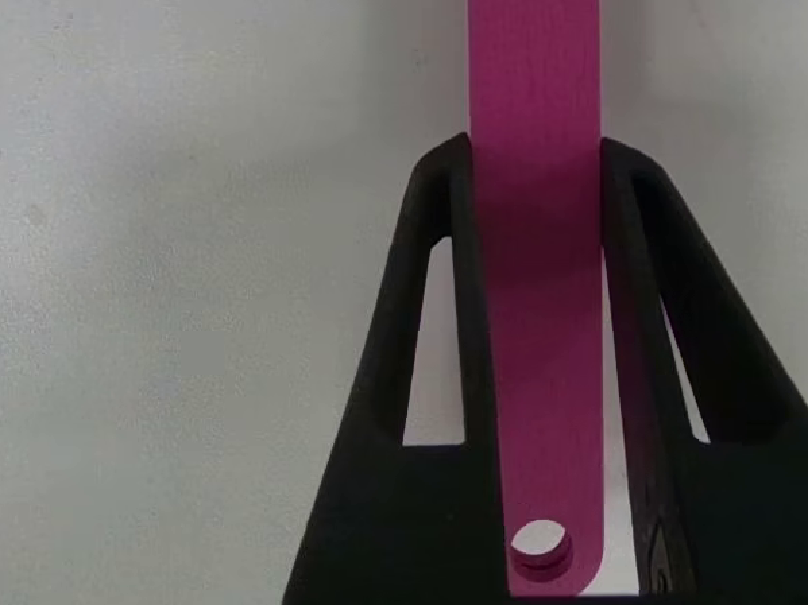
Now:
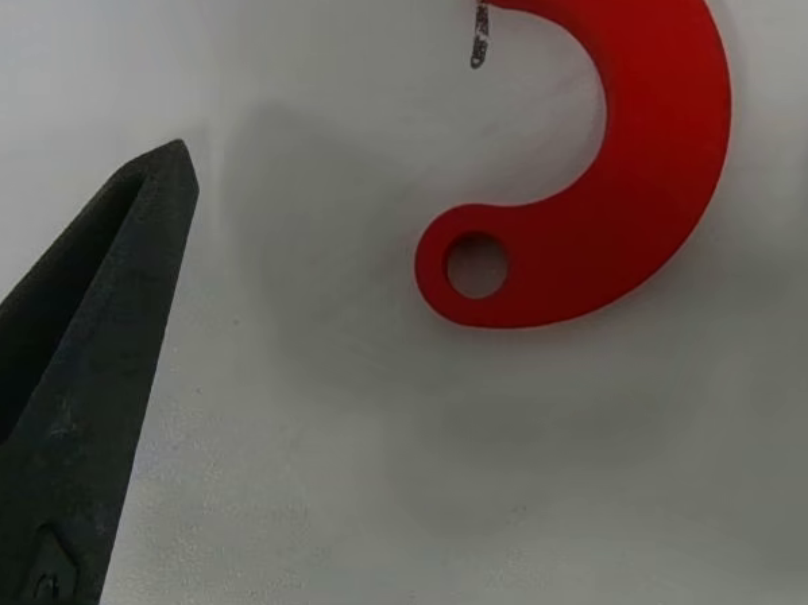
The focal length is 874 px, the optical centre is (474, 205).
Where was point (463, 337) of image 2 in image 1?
out of view
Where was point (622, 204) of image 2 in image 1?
out of view
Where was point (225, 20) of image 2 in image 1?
out of view
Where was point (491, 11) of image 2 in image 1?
out of view
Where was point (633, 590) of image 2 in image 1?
out of view
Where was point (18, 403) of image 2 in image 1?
on the gripper
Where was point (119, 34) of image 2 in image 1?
out of view
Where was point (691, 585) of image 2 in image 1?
out of view
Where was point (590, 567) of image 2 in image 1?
out of view
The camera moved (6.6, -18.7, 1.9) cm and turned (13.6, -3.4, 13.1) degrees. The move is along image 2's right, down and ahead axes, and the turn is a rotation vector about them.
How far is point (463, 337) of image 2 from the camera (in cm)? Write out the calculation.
Same point in image 1: out of view, so can't triangulate
Depth by eye ≈ 13.5 cm
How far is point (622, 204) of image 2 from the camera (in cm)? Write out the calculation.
Same point in image 1: out of view, so can't triangulate
Depth by eye ≈ 13.2 cm
